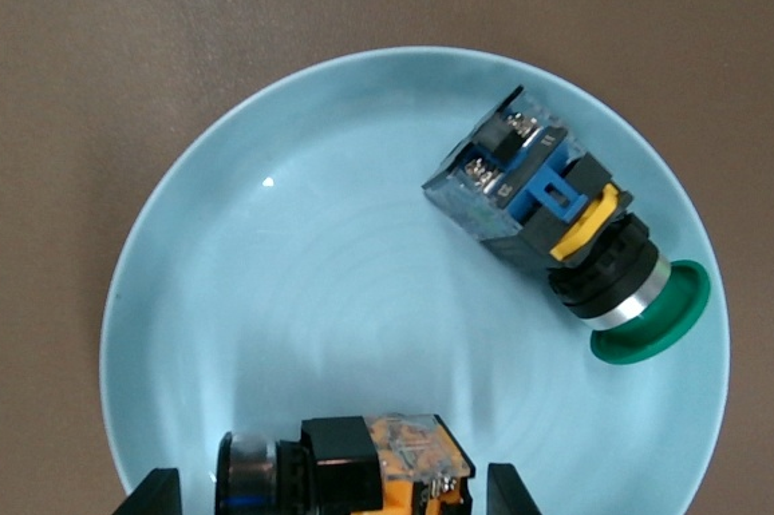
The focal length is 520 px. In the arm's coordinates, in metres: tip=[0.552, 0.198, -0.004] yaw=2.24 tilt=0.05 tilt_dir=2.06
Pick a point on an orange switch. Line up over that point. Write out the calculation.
Orange switch: pixel (346, 491)
Where the gripper would land: (337, 477)
Offset right in the image ≈ 0.003 m
Offset up in the image ≈ 0.012 m, after correcting for the viewing angle (in raw pixels, the point is below the landing spot)
Image right, in the arm's axes = (cos(yaw), sin(yaw)) = (cos(2.24), sin(2.24)) = (-0.620, 0.784)
Image up, in the arm's axes = (-sin(yaw), cos(yaw)) = (-0.784, -0.620)
Move = offset right × image right + offset up × image up = 0.003 × (-0.620, 0.784) + 0.012 × (-0.784, -0.620) = (-0.011, -0.005) m
Target = tip + move = (0.552, 0.198) + (-0.011, -0.005) = (0.541, 0.193) m
Length of the move = √((-0.011)² + (-0.005)²) = 0.012 m
Lined up already (within 0.02 m)? 0.012 < 0.02, so yes
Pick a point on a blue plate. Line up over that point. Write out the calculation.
Blue plate: pixel (340, 302)
Where the gripper would land: (337, 477)
Offset right in the image ≈ 0.002 m
Offset up in the image ≈ 0.054 m
Image right, in the arm's axes = (cos(yaw), sin(yaw)) = (cos(2.24), sin(2.24)) = (-0.620, 0.784)
Image up, in the arm's axes = (-sin(yaw), cos(yaw)) = (-0.784, -0.620)
Move = offset right × image right + offset up × image up = 0.002 × (-0.620, 0.784) + 0.054 × (-0.784, -0.620) = (-0.044, -0.032) m
Target = tip + move = (0.552, 0.198) + (-0.044, -0.032) = (0.508, 0.166) m
Length of the move = √((-0.044)² + (-0.032)²) = 0.054 m
Lined up already (within 0.02 m)? 0.054 ≥ 0.02, so no
